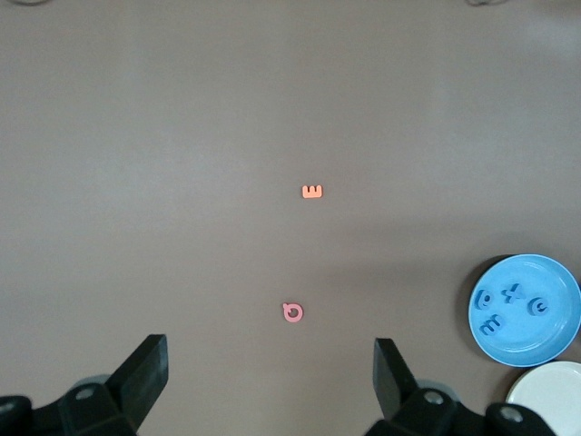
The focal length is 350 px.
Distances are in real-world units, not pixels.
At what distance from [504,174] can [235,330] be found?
54.4cm

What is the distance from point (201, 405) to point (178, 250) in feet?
0.933

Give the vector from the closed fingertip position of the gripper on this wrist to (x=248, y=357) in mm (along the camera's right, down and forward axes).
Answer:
(-70, 179, 460)

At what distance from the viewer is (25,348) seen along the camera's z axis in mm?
617

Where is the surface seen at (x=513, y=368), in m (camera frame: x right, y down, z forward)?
(0.400, 0.266, 0.633)

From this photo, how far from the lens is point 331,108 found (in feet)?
1.959

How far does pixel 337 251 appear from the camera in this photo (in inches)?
24.16

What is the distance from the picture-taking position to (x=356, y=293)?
61.9 centimetres

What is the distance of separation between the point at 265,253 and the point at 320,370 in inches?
9.13

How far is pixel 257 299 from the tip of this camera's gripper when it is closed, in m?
0.462

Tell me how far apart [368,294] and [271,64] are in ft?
1.409

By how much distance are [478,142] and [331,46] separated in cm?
30.1

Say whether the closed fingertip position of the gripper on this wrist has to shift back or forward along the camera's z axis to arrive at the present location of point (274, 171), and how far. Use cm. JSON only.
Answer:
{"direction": "forward", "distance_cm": 43.9}

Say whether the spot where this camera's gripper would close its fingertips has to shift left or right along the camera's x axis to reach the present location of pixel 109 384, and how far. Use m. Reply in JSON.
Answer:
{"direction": "left", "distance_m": 0.051}

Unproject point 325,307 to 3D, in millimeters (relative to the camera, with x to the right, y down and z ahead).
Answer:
(57, 151, 620)

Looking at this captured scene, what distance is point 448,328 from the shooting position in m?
0.626

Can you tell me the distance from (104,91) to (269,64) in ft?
0.922

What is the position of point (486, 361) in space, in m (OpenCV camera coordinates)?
(0.349, 0.254, 0.631)

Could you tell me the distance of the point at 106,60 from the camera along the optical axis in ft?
1.922

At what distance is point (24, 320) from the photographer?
2.014 ft

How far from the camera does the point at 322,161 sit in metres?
0.603

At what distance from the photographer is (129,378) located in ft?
0.383
